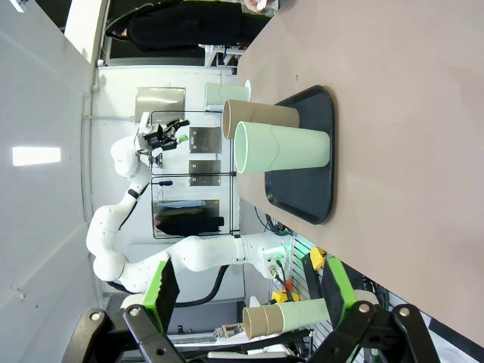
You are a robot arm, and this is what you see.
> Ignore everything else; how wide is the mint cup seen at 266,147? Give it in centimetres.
7.2 cm or so.
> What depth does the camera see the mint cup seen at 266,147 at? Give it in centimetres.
42.3 cm from the camera.
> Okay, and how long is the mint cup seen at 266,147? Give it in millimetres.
It measures roughly 171 mm.
